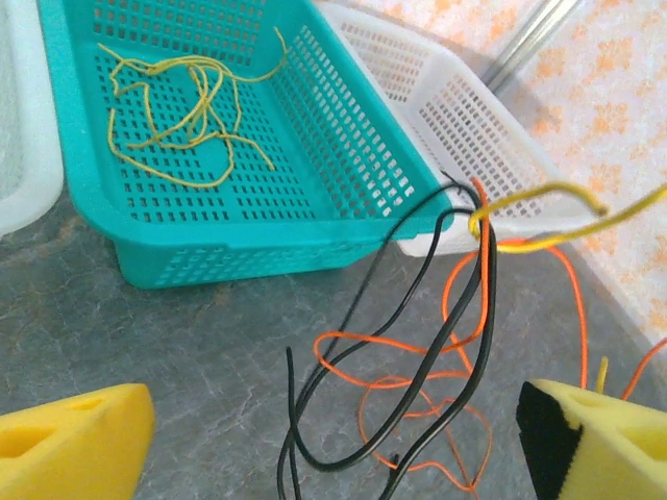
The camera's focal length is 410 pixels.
The direct distance between the teal basket near <94, 198> and the surface at <113, 379> works out to 11.6 cm.
Of the two, the teal basket near <94, 198> and the surface at <262, 233>, the one nearest the camera is the teal basket near <94, 198>.
The picture puts the surface at <26, 363> at a depth of 22.2 cm.
The depth at the surface at <81, 128> is 20.0 cm.
